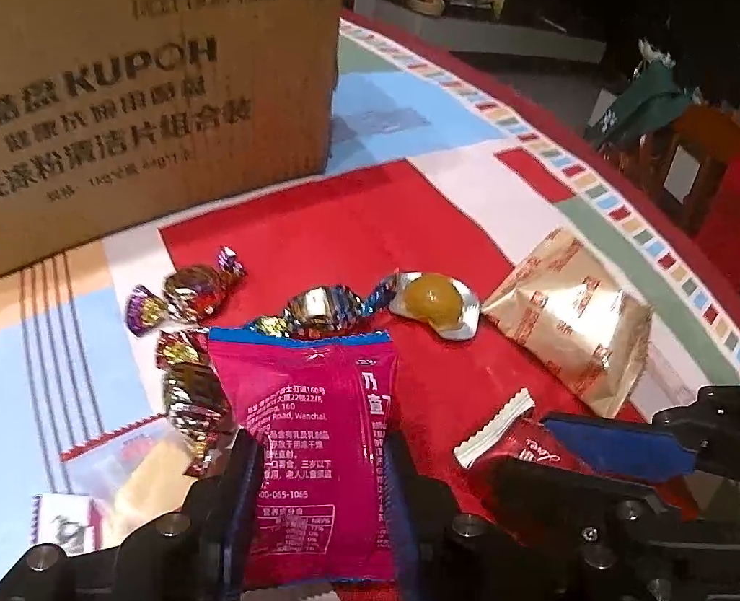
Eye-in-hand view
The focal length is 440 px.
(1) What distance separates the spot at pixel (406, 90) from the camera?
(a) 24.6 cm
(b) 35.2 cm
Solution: b
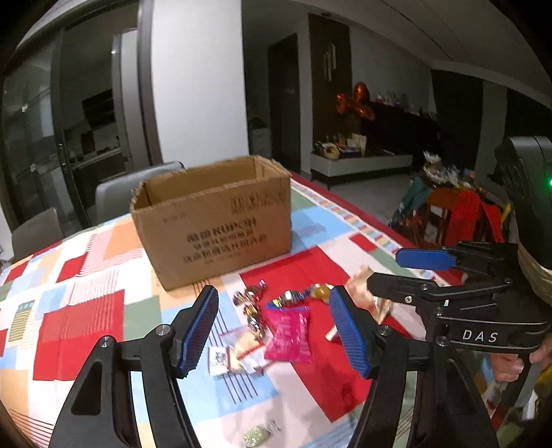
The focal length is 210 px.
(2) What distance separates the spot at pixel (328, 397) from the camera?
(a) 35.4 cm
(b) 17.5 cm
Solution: b
